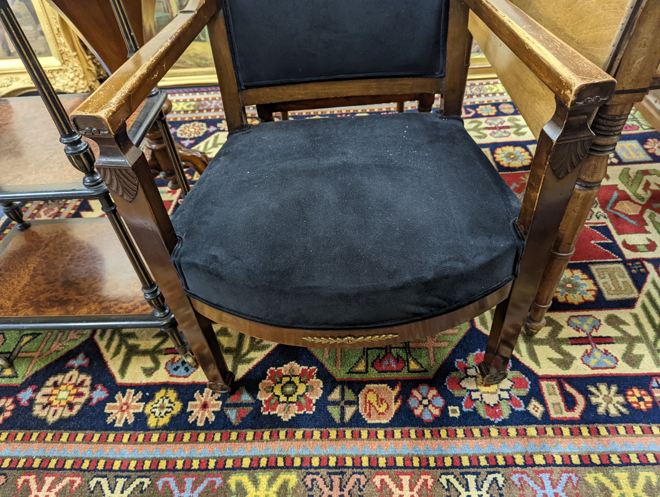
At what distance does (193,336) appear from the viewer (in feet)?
2.82

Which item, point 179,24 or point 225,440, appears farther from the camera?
point 225,440

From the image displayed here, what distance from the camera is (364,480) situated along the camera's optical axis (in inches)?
34.4

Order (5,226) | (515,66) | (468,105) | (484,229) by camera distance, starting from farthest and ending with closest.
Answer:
(468,105), (5,226), (515,66), (484,229)

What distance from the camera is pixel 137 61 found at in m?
0.69

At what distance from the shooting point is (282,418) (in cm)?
98

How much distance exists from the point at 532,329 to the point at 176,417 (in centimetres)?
88

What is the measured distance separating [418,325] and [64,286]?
3.04ft

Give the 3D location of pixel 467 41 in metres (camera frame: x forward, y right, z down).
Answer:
(0.93, 0.29, -0.44)

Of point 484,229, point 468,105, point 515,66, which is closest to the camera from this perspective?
point 484,229

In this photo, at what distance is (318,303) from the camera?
2.15ft

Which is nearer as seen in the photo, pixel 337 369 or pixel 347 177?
pixel 347 177

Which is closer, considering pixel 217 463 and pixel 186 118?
pixel 217 463

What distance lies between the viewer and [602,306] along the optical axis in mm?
1142

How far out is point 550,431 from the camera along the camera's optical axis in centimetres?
92

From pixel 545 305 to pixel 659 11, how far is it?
24.0 inches

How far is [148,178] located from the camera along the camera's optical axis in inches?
25.4

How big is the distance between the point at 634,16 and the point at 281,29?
63cm

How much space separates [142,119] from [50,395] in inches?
28.1

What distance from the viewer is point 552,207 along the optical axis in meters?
0.66

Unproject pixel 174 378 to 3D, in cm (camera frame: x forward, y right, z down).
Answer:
(108, -39, 32)

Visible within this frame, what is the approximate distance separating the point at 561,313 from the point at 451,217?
2.11 feet

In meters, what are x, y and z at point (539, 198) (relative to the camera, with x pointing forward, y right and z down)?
(0.64, 0.31, -0.07)
